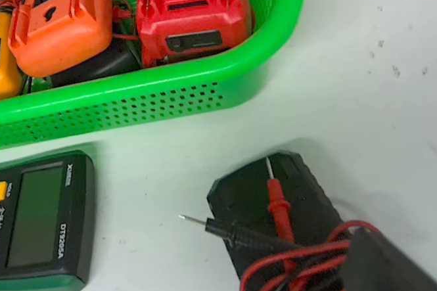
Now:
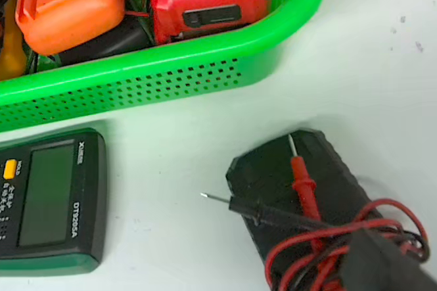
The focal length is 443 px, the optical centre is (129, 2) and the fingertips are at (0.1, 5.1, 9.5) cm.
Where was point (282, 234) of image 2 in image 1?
[256, 255]
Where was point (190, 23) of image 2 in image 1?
[173, 48]
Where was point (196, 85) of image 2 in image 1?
[179, 107]
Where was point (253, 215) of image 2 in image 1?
[229, 237]
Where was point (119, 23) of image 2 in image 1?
[107, 47]
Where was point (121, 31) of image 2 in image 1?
[110, 54]
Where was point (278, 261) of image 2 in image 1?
[252, 281]
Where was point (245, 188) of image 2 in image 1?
[224, 210]
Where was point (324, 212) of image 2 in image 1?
[298, 233]
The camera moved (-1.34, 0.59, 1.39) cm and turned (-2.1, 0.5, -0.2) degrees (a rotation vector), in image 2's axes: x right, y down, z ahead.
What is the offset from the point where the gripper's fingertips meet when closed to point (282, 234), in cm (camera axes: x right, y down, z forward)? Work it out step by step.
Same point in image 1: (256, 255)
Lens distortion: small
Without the rotation = (256, 255) rotated by (2.1, -0.5, 0.2) degrees = (249, 234)
Disparity in x = 249 - 282 = -33 px
Pixels from centre = 249 - 129 = 120 px
Depth = (focal length * move right - pixels from centre * move ahead) / disparity = (443 * (-1.34) - 120 * 1.39) / (-33) = (-593.62 - 166.8) / (-33) = -760.42 / (-33) = 23.0 cm
Right of the camera ≈ 7.9 cm
Down from the camera ≈ 11.3 cm
From the fingertips = (right, down, depth) - fingertips = (7.9, 11.3, 23.0) - (0.1, 5.1, 9.5) = (7.8, 6.2, 13.5) cm
Between the fingers? no
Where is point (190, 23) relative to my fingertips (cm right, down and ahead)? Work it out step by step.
Same point in image 1: (173, 48)
Lens distortion: small
Without the rotation = (173, 48) rotated by (2.1, -0.5, 0.2) degrees = (169, 32)
Disparity in x = 169 - 190 = -21 px
Pixels from centre = 169 - 129 = 40 px
Depth = (focal length * move right - pixels from centre * move ahead) / disparity = (443 * (-1.34) - 40 * 1.39) / (-21) = (-593.62 - 55.6) / (-21) = -649.22 / (-21) = 30.9 cm
Right of the camera = (x - centre x) * depth / focal length = (190 - 129) * 30.9 / 443 = 4.3 cm
Down from the camera = (y - centre y) * depth / focal length = (23 - 2) * 30.9 / 443 = 1.5 cm
From the fingertips = (right, down, depth) - fingertips = (4.3, 1.5, 30.9) - (0.1, 5.1, 9.5) = (4.2, -3.6, 21.4) cm
Between the fingers? no
